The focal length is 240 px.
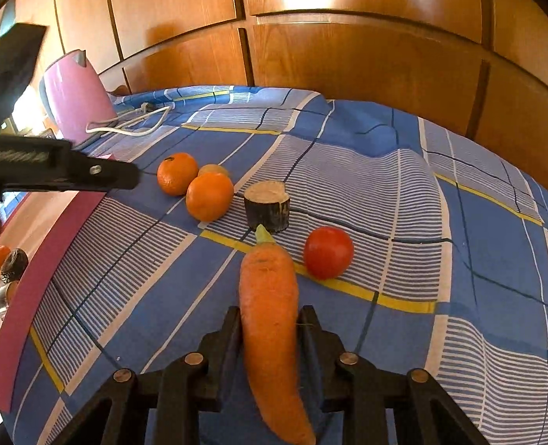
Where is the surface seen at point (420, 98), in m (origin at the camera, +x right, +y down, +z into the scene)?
(0.221, -0.197, 0.281)

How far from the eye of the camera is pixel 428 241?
134 mm

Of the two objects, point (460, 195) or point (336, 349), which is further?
point (460, 195)

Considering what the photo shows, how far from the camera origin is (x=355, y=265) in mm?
140

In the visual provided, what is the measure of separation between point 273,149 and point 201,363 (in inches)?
8.45

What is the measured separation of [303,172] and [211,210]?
0.295 feet

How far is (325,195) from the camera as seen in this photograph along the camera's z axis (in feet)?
0.609

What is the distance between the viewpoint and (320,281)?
0.134m

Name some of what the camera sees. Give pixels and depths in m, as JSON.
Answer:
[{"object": "glossy red tomato", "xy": [328, 252], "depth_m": 0.124}]

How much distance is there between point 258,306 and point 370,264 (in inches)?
3.08

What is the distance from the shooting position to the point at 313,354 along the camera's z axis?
0.255 feet

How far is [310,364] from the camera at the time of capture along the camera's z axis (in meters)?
0.076

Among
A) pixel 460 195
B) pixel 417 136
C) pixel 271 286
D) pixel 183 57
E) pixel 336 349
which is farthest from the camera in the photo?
pixel 183 57

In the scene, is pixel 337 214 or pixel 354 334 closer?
pixel 354 334

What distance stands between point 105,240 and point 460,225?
298 mm

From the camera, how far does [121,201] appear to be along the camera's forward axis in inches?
8.18

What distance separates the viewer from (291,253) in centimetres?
15.0

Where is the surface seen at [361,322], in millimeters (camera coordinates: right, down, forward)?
(47, 52, 113)
